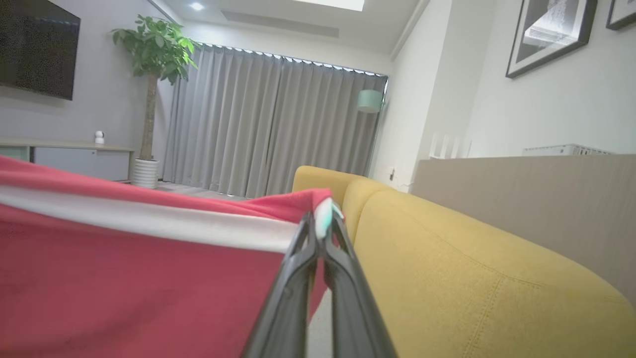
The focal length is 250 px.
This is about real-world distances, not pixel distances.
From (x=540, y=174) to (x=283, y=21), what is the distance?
3396mm

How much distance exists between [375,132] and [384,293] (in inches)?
123.49

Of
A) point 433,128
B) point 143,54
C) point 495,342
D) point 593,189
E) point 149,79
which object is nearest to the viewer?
point 495,342

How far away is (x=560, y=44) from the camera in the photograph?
0.903m

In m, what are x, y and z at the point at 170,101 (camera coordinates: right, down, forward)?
(-2.116, -1.401, 3.472)

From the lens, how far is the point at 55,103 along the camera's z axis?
6.667ft

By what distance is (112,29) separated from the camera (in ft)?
7.841

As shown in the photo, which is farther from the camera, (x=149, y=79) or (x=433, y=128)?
(x=149, y=79)

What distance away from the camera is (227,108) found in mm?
3535

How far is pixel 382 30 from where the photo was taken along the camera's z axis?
2.813 metres

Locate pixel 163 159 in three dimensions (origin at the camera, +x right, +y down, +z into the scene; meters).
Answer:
(-2.284, -0.579, 3.606)

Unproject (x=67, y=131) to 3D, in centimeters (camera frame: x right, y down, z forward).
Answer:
(-233.7, -63.4, 219.2)

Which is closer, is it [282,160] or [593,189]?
[593,189]

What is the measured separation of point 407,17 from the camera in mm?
2501

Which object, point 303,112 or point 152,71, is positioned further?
point 303,112

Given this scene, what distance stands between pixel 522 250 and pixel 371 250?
589 mm

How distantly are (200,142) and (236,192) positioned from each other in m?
0.893

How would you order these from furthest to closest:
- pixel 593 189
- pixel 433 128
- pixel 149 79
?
pixel 149 79
pixel 433 128
pixel 593 189

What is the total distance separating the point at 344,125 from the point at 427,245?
3.186 m

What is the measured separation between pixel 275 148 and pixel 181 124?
1.439 m

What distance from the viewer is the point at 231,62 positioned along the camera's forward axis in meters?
3.449

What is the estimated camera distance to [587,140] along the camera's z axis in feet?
2.517

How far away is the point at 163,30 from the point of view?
2649 mm
